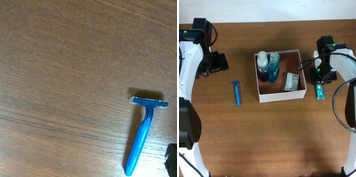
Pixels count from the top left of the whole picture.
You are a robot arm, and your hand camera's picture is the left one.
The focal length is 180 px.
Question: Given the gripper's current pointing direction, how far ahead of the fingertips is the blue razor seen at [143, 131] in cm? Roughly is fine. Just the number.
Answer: 10

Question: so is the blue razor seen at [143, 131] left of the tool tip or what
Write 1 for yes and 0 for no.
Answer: 0

